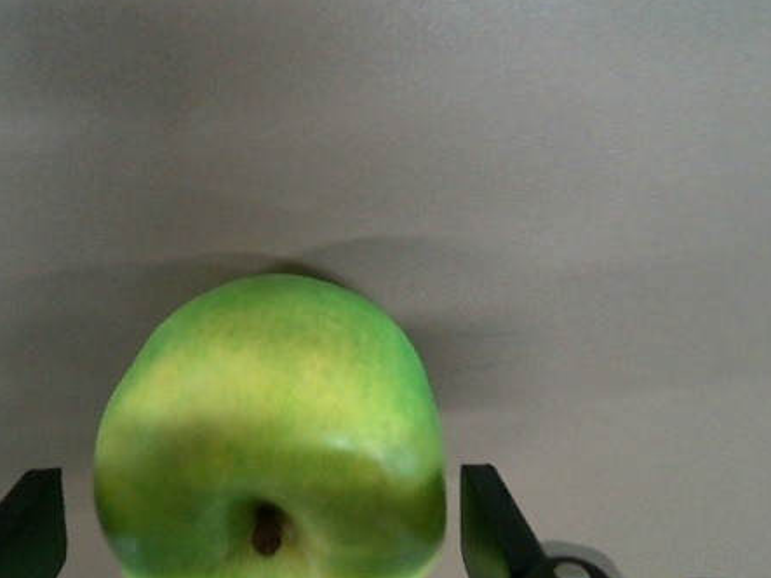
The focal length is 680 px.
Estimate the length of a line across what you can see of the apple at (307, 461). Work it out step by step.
Actual size ≈ 7.1 cm
Endpoints: (94, 461), (442, 461)
Size in pixels = 442 - 94 = 348 px
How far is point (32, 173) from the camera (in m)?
0.167
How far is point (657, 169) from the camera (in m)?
0.171
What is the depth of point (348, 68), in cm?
16.0
